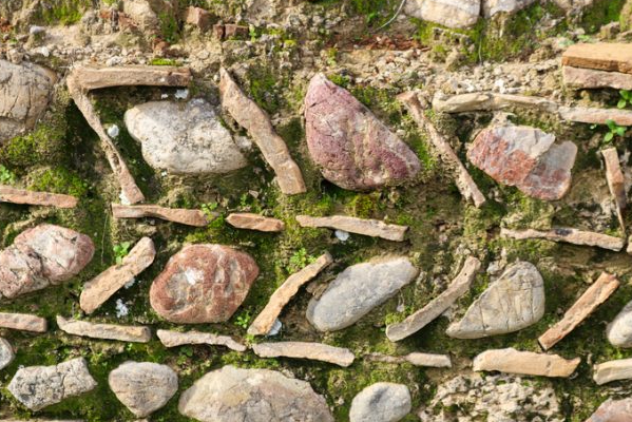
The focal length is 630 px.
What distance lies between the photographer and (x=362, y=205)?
3.66 metres

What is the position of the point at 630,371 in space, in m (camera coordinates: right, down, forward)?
(1.81, 0.92, 3.60)

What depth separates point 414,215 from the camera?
3684 mm

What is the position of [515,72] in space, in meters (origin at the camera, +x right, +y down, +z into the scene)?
(1.15, -0.80, 3.62)

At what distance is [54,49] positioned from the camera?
3.73 m

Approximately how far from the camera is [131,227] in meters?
3.74

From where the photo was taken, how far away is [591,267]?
3633mm

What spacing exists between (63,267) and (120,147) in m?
0.78

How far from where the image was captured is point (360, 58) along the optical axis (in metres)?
3.76

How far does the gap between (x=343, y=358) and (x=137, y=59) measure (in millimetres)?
2131

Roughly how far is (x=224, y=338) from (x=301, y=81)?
5.18ft

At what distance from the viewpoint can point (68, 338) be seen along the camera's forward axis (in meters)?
3.80

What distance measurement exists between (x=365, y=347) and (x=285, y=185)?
1.08m

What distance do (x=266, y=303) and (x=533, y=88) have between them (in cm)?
198

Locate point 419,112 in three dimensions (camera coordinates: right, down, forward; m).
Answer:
(0.59, -0.56, 3.57)

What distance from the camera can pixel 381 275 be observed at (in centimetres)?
365

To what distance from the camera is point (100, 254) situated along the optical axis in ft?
12.4

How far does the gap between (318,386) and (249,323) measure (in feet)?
1.83
